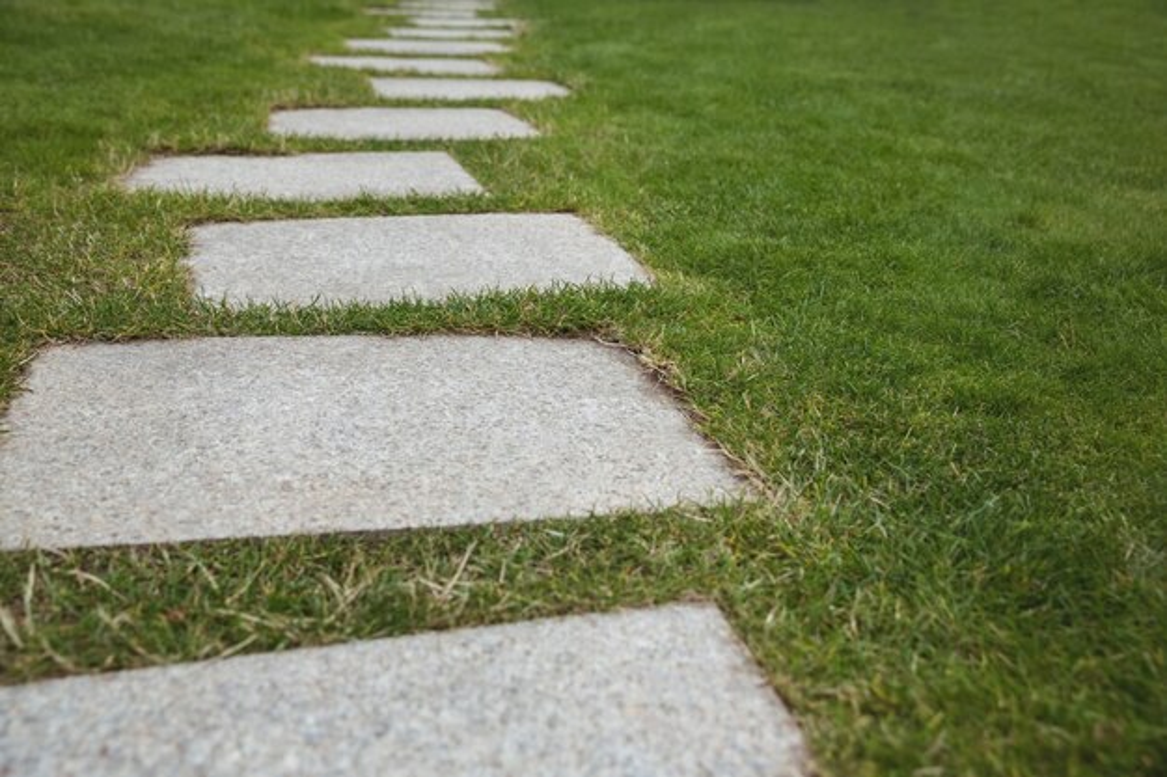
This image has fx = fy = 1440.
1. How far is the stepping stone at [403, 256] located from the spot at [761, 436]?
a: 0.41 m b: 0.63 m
b: 0.63 m
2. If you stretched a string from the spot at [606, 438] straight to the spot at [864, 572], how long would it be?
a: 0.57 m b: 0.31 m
b: 0.31 m
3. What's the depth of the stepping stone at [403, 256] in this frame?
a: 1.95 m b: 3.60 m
a: 1.95 m
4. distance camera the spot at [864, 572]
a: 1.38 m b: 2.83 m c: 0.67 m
a: 1.38 m
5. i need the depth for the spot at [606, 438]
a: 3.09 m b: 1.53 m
b: 1.53 m
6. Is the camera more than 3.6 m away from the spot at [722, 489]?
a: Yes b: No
b: No
